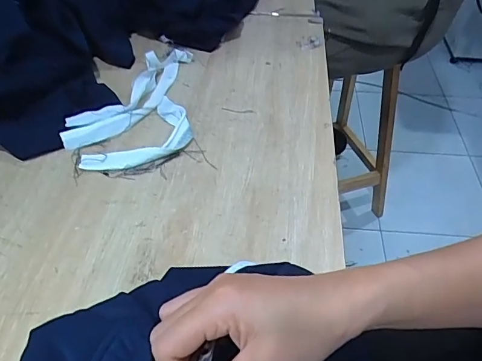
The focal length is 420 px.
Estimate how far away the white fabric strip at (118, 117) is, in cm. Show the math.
Edges: (69, 150), (189, 51)
True size ≈ 20.6 cm
Size in pixels = √((189 − 69)² + (150 − 51)²) = 156 px
Depth = focal length × true size ÷ size in pixels = 420 × 20.6 ÷ 156 = 55.5 cm
